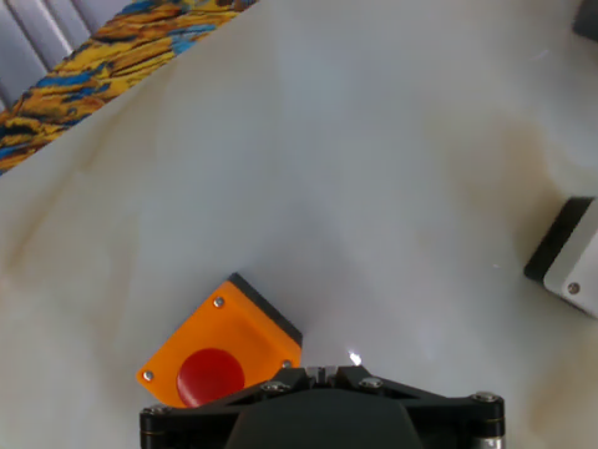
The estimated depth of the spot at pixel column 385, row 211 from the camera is 0.414 m.
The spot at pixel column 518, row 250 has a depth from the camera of 0.413 m.
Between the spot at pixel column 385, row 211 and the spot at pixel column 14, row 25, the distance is 0.297 m.
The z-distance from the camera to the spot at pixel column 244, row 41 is 0.409 m.
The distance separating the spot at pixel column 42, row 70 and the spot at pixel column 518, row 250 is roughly 0.370 m.
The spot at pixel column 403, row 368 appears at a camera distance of 0.422 m.
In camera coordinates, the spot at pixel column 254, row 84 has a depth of 0.411 m.
